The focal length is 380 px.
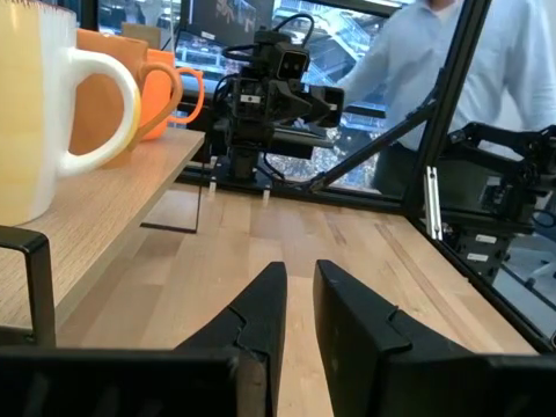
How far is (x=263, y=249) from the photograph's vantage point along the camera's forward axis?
54.3cm

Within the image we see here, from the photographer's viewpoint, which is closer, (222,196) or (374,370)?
(374,370)

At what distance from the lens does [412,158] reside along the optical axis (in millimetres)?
821

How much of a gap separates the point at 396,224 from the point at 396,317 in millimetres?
720

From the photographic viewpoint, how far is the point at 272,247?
0.56 m

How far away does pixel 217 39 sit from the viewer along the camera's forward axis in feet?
3.33

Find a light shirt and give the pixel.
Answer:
(495,65)

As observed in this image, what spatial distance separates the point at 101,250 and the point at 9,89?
79mm

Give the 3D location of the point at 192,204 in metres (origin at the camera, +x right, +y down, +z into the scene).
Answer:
(-0.149, -0.007, 0.651)

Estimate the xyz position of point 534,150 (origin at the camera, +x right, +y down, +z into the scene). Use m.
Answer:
(0.481, -0.110, 0.714)

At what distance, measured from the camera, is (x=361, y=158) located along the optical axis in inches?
29.92

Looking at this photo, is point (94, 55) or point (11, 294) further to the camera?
point (94, 55)

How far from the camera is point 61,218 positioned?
190mm

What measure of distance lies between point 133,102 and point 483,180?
92.1 centimetres

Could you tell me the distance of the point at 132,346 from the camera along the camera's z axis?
320 mm

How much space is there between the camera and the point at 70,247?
0.548ft

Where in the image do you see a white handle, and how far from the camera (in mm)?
(130,93), 180 mm

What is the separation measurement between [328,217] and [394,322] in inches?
25.89

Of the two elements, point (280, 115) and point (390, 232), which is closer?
point (280, 115)
